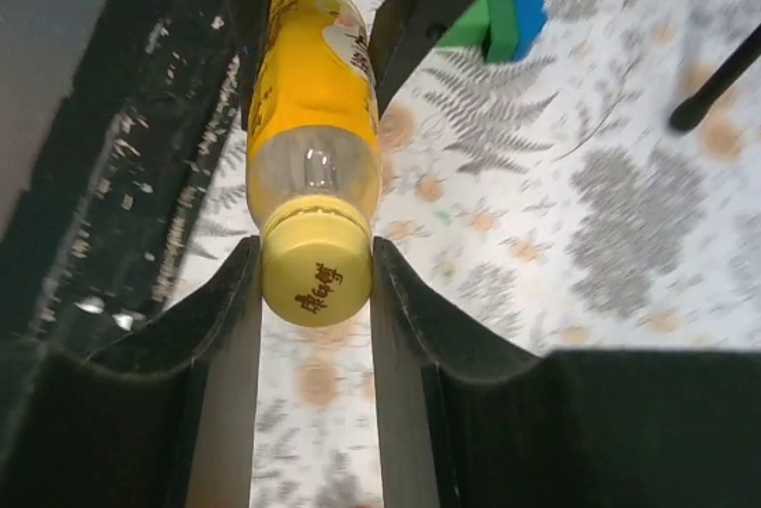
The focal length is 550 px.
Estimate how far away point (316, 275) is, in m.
0.139
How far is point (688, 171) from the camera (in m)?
0.386
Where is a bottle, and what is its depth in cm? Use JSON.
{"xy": [314, 155], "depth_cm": 16.7}
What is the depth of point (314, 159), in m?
0.166
